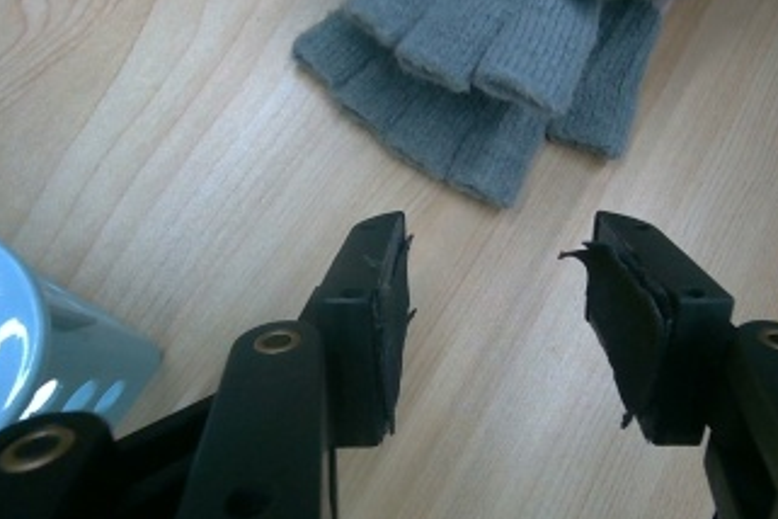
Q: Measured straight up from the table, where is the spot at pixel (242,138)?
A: 0mm
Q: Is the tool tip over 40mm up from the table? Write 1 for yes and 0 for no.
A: 1
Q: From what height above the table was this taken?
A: 169mm
